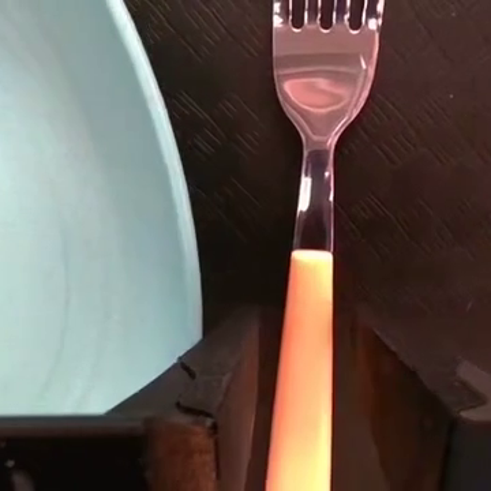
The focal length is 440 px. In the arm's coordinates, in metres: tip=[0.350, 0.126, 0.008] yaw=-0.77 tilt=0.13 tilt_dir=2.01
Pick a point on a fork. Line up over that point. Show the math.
Fork: at (315, 217)
Going straight down, the gripper lands at: (309, 321)
Gap right in the image ≈ 0.000 m
Gap up in the image ≈ 0.024 m
Image right, in the arm's axes = (cos(yaw), sin(yaw)) = (cos(-0.77), sin(-0.77)) = (0.718, -0.696)
Image up, in the arm's axes = (-sin(yaw), cos(yaw)) = (0.696, 0.718)
Move = gap right * image right + gap up * image up = 0.000 * (0.718, -0.696) + 0.024 * (0.696, 0.718) = (0.017, 0.017) m
Target = tip + move = (0.350, 0.126) + (0.017, 0.017) = (0.367, 0.143) m
Distance to move = sqrt(0.017^2 + 0.017^2) = 0.024 m
Lined up already (within 0.02 m)? 0.024 >= 0.02, so no
